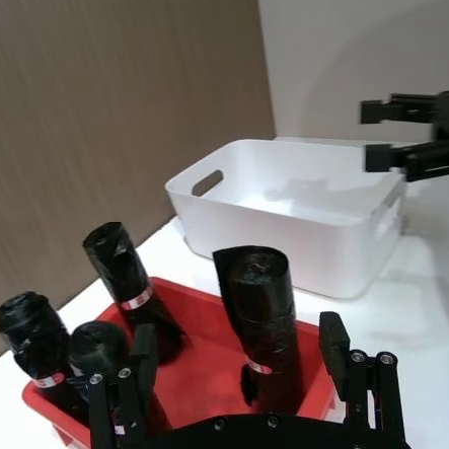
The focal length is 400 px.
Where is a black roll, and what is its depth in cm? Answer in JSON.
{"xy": [252, 272], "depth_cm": 29.3}
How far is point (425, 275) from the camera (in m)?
0.49
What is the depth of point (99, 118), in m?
0.57
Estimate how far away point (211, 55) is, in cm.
76.1
